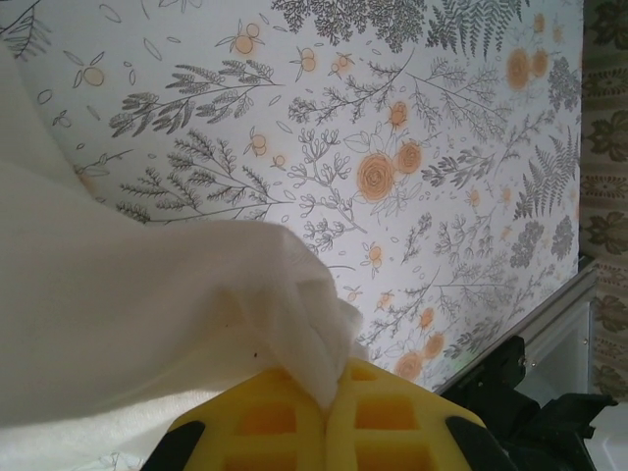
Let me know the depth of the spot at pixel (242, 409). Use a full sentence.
The camera is separated from the spot at pixel (242, 409) by 0.069 meters.

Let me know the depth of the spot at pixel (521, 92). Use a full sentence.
The camera is separated from the spot at pixel (521, 92) by 0.404 meters.

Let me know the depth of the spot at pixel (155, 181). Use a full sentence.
The camera is separated from the spot at pixel (155, 181) by 0.225 meters.

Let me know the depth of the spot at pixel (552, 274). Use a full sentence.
The camera is separated from the spot at pixel (552, 274) by 0.517 meters.

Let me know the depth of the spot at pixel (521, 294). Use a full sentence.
The camera is separated from the spot at pixel (521, 294) by 0.482 meters.

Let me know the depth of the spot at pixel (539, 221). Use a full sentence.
The camera is separated from the spot at pixel (539, 221) by 0.472 meters.

